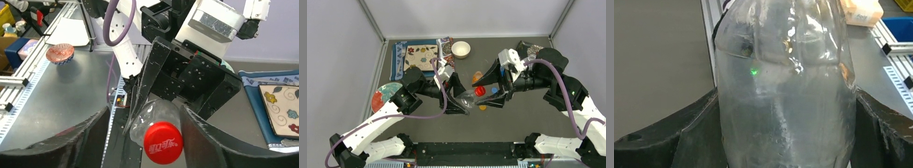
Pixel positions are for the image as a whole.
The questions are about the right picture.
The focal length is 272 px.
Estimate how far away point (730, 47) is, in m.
0.094
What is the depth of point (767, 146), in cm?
9.3
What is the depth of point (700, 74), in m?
0.569
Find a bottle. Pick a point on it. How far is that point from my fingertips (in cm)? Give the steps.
Where the fingertips would meet: pixel (788, 87), depth ≈ 14.9 cm
Bottle: pixel (783, 80), depth ≈ 8.7 cm
Forward = object depth - fingertip depth = 8.7 - 14.9 = -6.2 cm
Right of the fingertips ≈ -0.2 cm
Down from the fingertips ≈ -1.0 cm
Distance = √(forward² + right² + down²) = √((-6.2)² + (-0.2)² + (-1.0)²) = 6.3 cm
